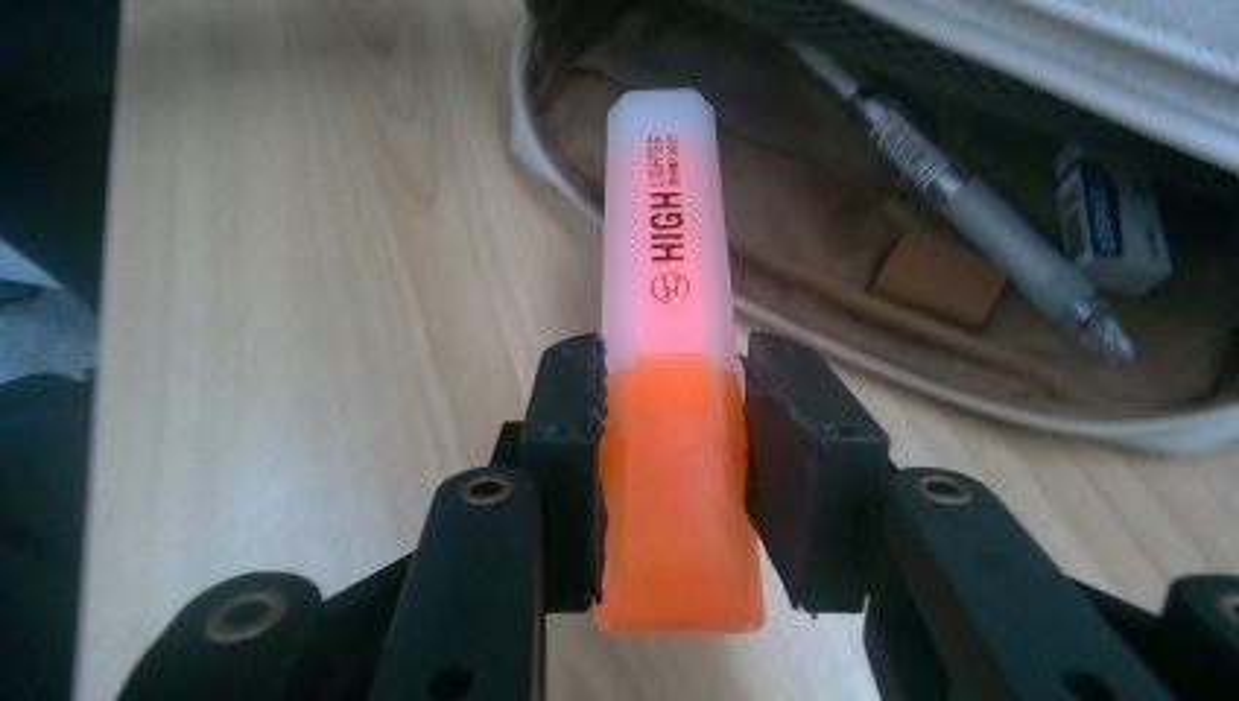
Prompt: Quick check: the small tan block near (936, 276) wider than 50 millimeters? Reply YES or NO.
Response: NO

Prompt: Calculate the distance from the small tan block near (936, 276) to the orange highlighter near (670, 337). Use mm.
Response: That's roughly 96 millimeters.

Prompt: Camera-to-orange highlighter near (670, 337) range in mm?
Response: Roughly 91 millimeters.

Prompt: Work out how far the white eraser near (1111, 220) is from the camera's viewpoint. Use mm.
Response: 154 millimeters.

